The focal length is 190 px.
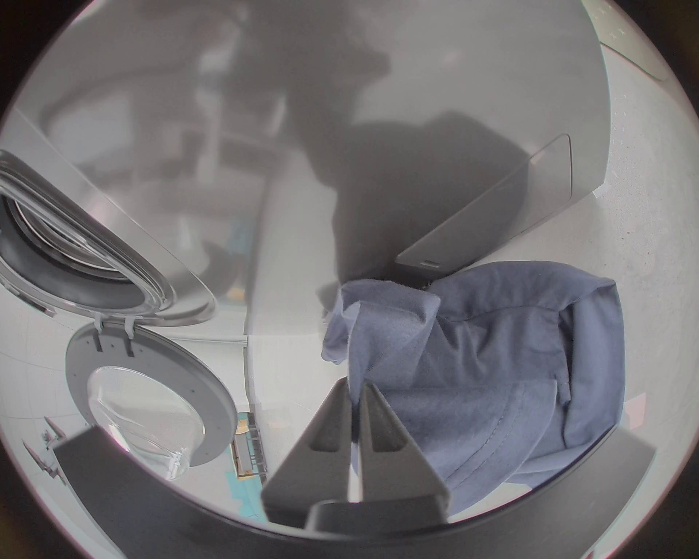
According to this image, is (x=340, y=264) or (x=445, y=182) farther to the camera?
(x=340, y=264)

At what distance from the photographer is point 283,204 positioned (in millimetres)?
76

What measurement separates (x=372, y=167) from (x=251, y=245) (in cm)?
7.6

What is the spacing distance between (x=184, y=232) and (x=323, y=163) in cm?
8.0

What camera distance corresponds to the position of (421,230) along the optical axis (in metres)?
0.106

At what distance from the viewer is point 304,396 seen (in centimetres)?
57.7

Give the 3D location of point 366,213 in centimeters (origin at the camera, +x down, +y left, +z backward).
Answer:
(-3.2, -0.8, -8.8)

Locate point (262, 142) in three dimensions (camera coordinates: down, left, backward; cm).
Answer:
(-4.3, 2.8, -4.8)

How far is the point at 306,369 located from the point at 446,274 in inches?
21.52

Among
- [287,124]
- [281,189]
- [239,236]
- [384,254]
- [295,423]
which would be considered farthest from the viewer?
[295,423]

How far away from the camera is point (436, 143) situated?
55 millimetres

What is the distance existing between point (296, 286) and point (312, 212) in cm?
9.2

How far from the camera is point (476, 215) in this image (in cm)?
9.6

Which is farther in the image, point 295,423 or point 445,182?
point 295,423

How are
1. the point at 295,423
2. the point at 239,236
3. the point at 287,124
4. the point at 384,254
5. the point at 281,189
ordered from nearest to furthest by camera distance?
the point at 287,124, the point at 281,189, the point at 239,236, the point at 384,254, the point at 295,423

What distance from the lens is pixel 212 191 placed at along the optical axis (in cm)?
6.1

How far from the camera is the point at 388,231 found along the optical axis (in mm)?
104

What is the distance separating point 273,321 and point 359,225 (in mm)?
247

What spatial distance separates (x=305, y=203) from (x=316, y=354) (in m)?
0.508

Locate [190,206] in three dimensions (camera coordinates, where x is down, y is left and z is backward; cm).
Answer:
(-3.2, 6.9, -6.4)

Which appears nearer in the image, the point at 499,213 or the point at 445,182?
the point at 445,182

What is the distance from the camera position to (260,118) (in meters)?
0.041

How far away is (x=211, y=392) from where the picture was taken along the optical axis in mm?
294
